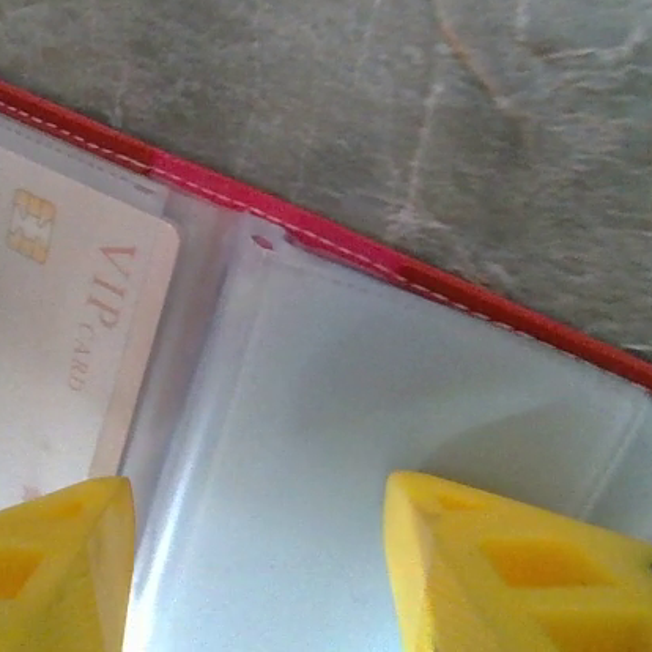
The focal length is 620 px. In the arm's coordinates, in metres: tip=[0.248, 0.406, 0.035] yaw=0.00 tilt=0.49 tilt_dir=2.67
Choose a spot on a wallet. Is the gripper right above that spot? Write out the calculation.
Wallet: at (98, 306)
Spot straight below the gripper: (267, 486)
Error right in the image ≈ -0.031 m
Error up in the image ≈ 0.026 m
Image right, in the arm's axes = (cos(yaw), sin(yaw)) = (cos(0.00), sin(0.00)) = (1.000, 0.000)
Image up, in the arm's axes = (-sin(yaw), cos(yaw)) = (0.000, 1.000)
Move = error right × image right + error up × image up = -0.031 × (1.000, 0.000) + 0.026 × (0.000, 1.000) = (-0.031, 0.026) m
New position = tip + move = (0.248, 0.406) + (-0.031, 0.026) = (0.217, 0.432) m
Length of the move = √((-0.031)² + 0.026²) = 0.040 m
Lined up (within 0.02 m)? 0.040 ≥ 0.02, so no
